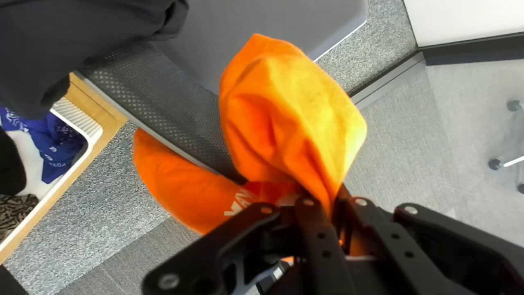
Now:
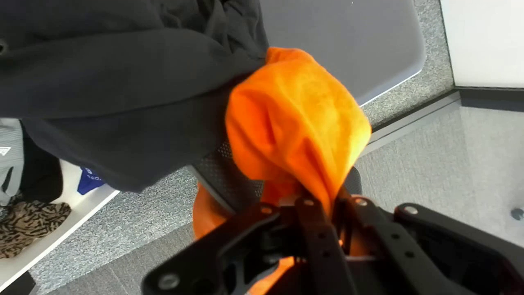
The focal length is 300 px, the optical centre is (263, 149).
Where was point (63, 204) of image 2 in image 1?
[29, 195]
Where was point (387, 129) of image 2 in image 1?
[357, 97]
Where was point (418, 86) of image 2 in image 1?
[383, 51]
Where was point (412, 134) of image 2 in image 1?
[383, 99]
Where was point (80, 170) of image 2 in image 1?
[41, 159]
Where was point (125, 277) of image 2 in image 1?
[118, 275]
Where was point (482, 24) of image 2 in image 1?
out of view
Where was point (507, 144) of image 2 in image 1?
[475, 98]
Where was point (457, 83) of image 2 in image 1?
[419, 44]
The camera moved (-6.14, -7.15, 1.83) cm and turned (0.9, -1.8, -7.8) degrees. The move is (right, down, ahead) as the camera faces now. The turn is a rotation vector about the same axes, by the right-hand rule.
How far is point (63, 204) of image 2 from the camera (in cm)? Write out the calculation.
In image 1: (29, 195)
Lens distortion: small
Corrected for the turn = (29, 195) rotated by (-0.9, 1.8, 7.8) degrees = (39, 168)
Disparity in y = 168 − 204 = -36 px
Pixels from centre = 168 − 149 = 19 px
Depth = (focal length × move down − pixels from centre × move ahead) / disparity = (300 × (-7.15) − 19 × 1.83) / (-36) = (-2145 − 34.77) / (-36) = -2179.77 / (-36) = 60.5 cm
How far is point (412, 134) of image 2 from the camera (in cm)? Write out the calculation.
In image 1: (383, 99)
Lens distortion: small
Corrected for the turn = (383, 99) rotated by (-0.9, 1.8, 7.8) degrees = (399, 121)
Disparity in x = 399 − 412 = -13 px
Pixels from centre = 399 − 263 = 136 px
Depth = (focal length × move right − pixels from centre × move ahead) / disparity = (300 × (-6.14) − 136 × 1.83) / (-13) = (-1842 − 248.88) / (-13) = -2090.88 / (-13) = 160.8 cm
